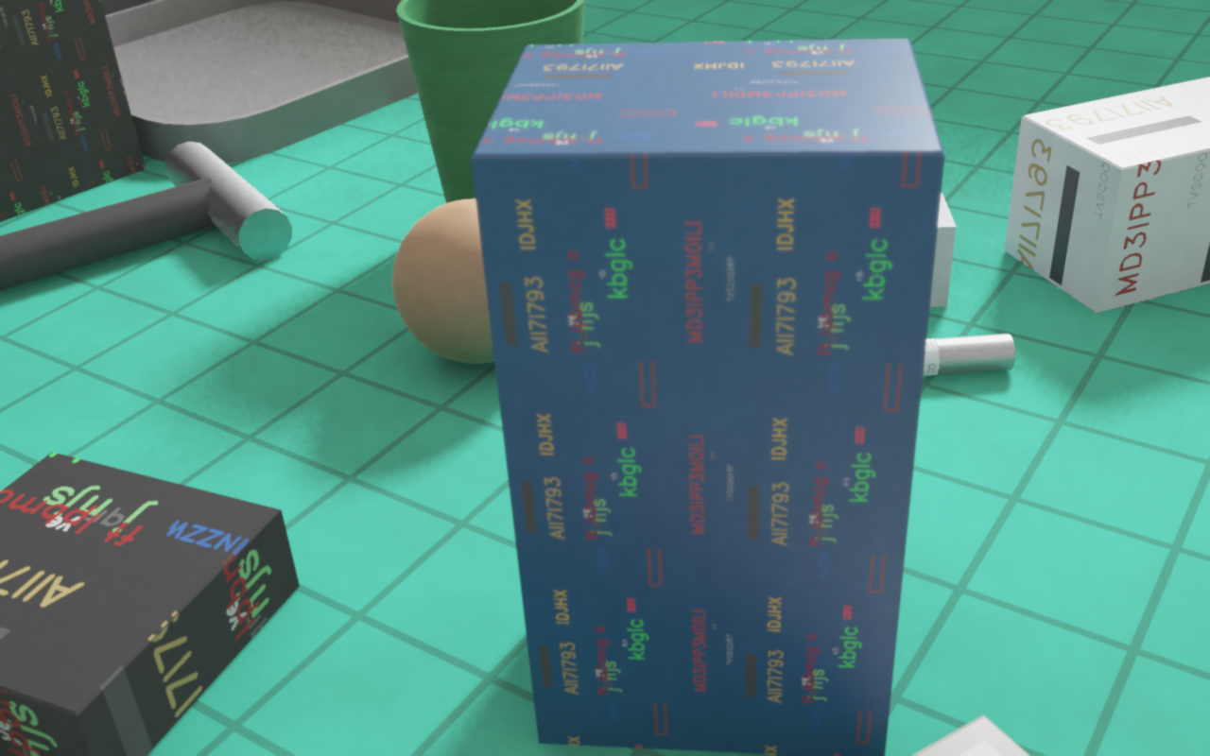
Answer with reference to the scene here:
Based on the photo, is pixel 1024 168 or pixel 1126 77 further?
pixel 1126 77

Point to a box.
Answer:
[711,382]

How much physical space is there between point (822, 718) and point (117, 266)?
17.10 inches

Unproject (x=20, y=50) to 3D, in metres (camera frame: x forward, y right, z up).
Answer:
(0.648, -0.299, 0.167)

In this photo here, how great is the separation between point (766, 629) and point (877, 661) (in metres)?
0.030

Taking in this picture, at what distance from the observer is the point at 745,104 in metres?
0.275

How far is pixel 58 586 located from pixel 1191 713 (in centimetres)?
32.5

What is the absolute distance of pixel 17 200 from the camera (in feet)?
2.210

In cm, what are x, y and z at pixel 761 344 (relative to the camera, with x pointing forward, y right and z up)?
(27.6, 3.4, 0.7)

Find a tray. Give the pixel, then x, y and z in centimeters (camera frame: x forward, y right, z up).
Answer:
[255,70], at (85.1, -23.4, 20.6)

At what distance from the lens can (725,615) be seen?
32.1 centimetres

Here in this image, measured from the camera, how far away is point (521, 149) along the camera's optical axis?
10.25 inches

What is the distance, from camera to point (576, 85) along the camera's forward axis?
29.1cm

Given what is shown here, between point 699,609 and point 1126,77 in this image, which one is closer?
point 699,609

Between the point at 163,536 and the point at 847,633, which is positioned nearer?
the point at 847,633

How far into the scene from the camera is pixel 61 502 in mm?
405

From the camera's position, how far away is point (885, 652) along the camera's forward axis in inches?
12.66

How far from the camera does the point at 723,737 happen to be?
34.5 cm

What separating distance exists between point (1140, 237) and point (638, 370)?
1.063 ft
